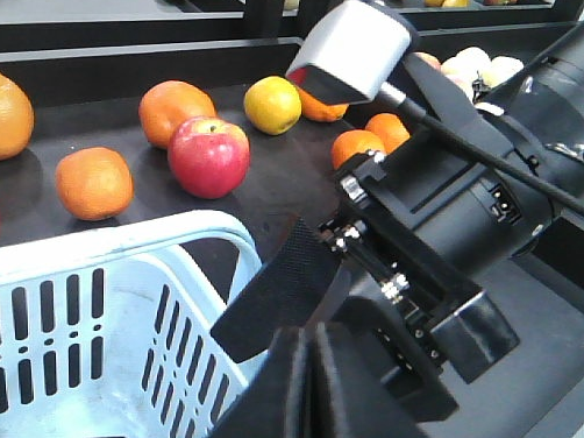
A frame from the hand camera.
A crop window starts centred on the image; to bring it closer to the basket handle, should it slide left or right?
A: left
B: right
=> A
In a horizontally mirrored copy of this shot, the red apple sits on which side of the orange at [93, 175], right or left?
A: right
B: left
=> B
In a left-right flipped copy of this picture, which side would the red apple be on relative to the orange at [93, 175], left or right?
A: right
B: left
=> B
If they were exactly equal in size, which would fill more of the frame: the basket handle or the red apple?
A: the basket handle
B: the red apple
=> A
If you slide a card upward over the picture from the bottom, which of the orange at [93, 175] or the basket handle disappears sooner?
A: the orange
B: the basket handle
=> B
